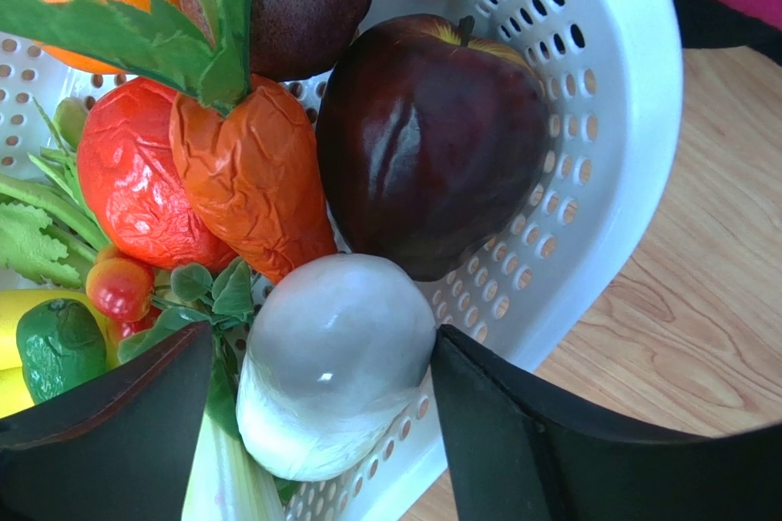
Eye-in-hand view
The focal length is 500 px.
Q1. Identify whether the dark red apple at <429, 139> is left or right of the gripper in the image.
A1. right

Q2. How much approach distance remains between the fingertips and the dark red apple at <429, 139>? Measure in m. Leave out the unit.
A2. 0.033

